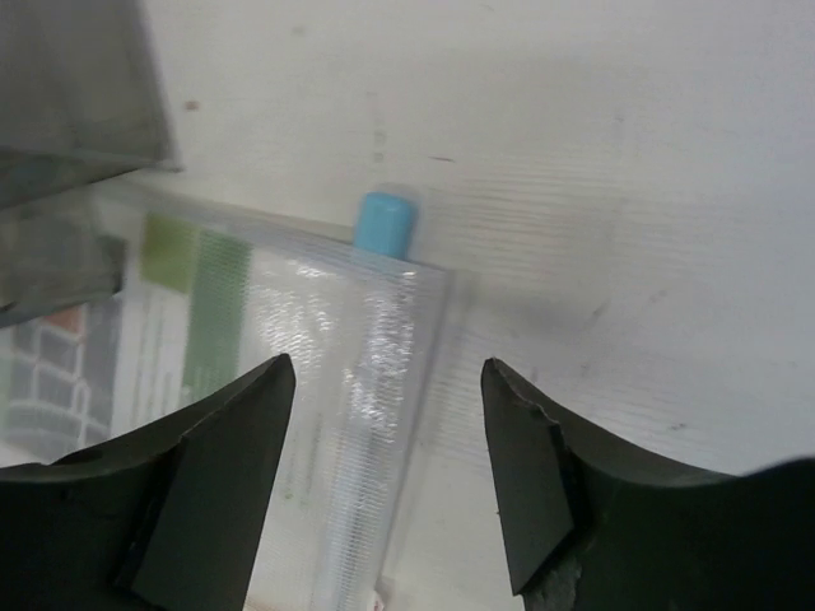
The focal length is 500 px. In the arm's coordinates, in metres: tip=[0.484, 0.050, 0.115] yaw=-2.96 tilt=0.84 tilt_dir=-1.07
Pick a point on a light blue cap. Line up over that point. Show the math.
Light blue cap: pixel (385, 223)
Going straight down, the gripper lands at: (458, 329)
Error right in the image ≈ -0.030 m
Error up in the image ≈ 0.049 m
Image right, in the arm's axes = (cos(yaw), sin(yaw)) = (cos(-2.96), sin(-2.96)) = (-0.984, -0.181)
Image up, in the arm's axes = (-sin(yaw), cos(yaw)) = (0.181, -0.984)
Move = error right · image right + error up · image up = -0.030 · (-0.984, -0.181) + 0.049 · (0.181, -0.984) = (0.038, -0.043) m
Goal = tip + move = (0.484, 0.050) + (0.038, -0.043) = (0.522, 0.007) m
Length of the move = √(0.038² + (-0.043)²) = 0.057 m
Lined up before moving (within 0.02 m)? 0.057 ≥ 0.02, so no
